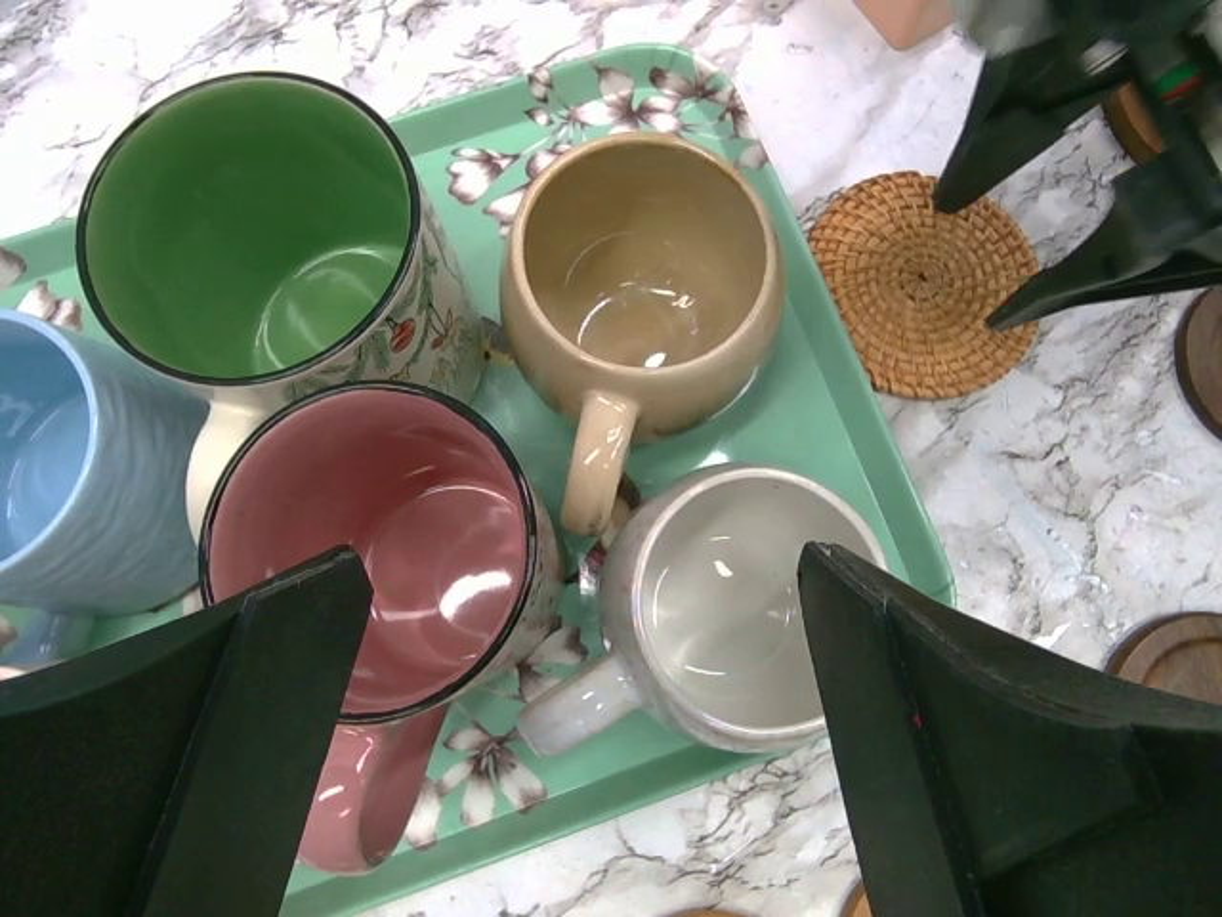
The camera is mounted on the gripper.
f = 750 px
* **width across the woven coaster at (919, 276):** 92 millimeters
* **further back: the pink cup at (388, 469) or the mint-green tray:** The mint-green tray
* **gripper opening for the tan cup at (642, 285):** 91 millimeters
* **the green cup at (264, 256) distance from lens:** 290 millimeters
* **the woven coaster at (919, 276) depth:** 330 millimeters
